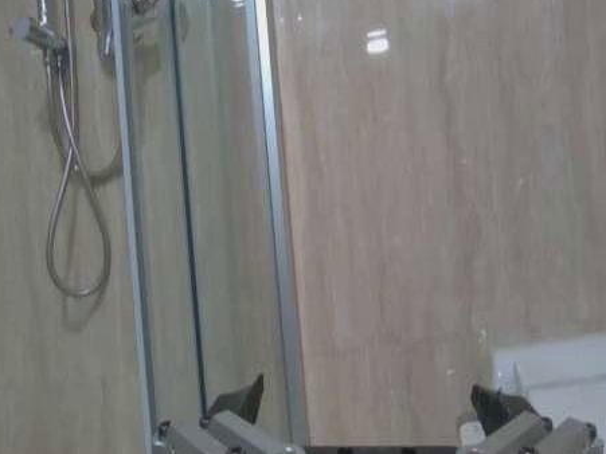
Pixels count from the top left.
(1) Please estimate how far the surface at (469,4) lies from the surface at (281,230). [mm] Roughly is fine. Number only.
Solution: 528
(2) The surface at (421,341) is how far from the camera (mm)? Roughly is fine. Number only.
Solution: 840
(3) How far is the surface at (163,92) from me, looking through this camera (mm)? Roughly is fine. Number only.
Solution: 556
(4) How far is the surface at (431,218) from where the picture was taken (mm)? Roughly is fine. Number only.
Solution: 866
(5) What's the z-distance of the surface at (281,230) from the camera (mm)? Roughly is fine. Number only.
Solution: 925
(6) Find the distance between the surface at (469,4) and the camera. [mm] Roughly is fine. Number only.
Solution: 894
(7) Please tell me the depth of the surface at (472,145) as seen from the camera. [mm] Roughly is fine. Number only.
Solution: 862
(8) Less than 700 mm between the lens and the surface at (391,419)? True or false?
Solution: False.
